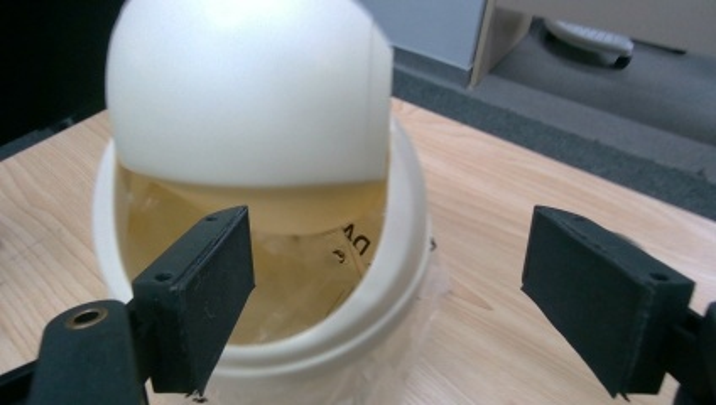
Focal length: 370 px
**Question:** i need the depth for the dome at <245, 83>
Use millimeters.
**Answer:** It's roughly 98 millimeters from the lens.

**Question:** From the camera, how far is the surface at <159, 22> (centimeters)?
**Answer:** 10.0 centimeters or so.

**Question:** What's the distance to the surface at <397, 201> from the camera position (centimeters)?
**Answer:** The depth is 12.3 centimeters.

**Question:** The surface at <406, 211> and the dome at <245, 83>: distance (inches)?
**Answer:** My estimate is 2.5 inches.

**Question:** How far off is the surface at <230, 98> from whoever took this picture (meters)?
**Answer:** The surface at <230, 98> sits about 0.100 meters away.

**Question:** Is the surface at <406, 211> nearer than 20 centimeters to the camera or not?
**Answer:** Yes

